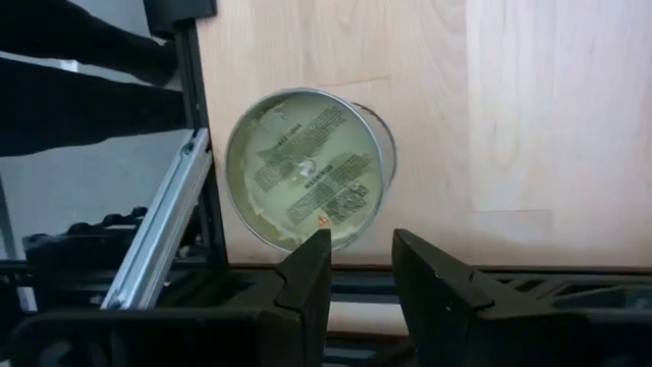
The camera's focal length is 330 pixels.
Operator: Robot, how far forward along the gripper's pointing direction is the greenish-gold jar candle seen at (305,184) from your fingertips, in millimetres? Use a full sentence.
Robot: The approach depth from the fingertips to the greenish-gold jar candle seen at (305,184) is about 55 millimetres.
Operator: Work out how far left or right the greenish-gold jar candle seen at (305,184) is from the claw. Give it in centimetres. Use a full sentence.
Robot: Lining my fingers up with the greenish-gold jar candle seen at (305,184) takes a sideways move of 2 centimetres left.
